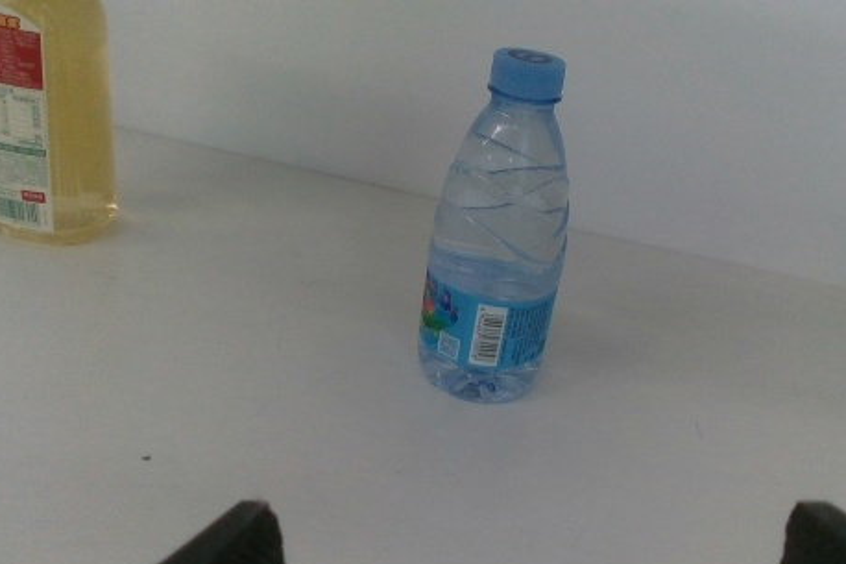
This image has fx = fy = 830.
If the goal is to get the yellow juice bottle @ 32,43 farther from the photo's vertical midline, should I tap its left or right side?
[A] left
[B] right
-> B
Suppose the photo fades out column by column, beginning on the left. Is the yellow juice bottle @ 32,43 gone before the middle of the picture?
[A] yes
[B] no
-> A
